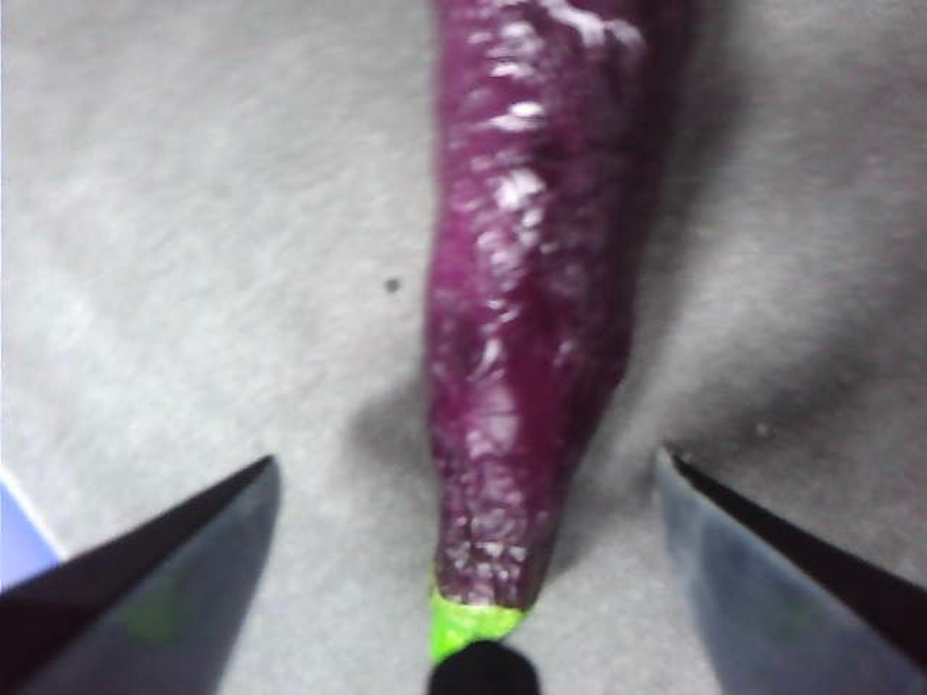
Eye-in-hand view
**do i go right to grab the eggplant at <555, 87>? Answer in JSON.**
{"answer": true}

